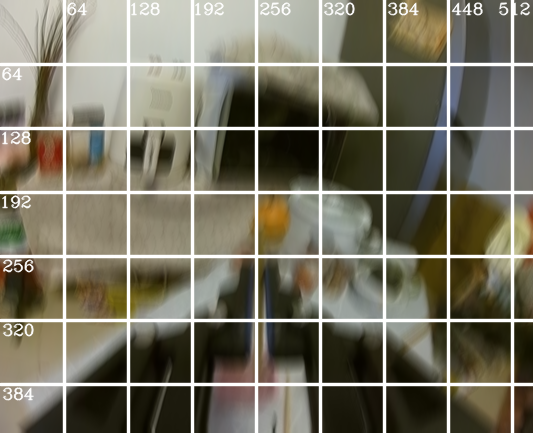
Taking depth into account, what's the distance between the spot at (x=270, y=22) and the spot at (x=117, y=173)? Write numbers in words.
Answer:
Eighty centimetres.
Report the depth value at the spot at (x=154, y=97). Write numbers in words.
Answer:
Forty-six centimetres.
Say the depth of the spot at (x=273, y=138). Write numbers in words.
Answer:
Sixty-two centimetres.
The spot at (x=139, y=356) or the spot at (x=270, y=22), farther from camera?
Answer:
The spot at (x=270, y=22).
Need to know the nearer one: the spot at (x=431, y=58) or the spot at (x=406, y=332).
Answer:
The spot at (x=406, y=332).
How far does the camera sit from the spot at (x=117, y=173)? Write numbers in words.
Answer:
Fifty-one centimetres.
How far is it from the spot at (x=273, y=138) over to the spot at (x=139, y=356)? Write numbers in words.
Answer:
Sixty-two centimetres.
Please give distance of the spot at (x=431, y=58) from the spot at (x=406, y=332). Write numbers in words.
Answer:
Ninety-one centimetres.
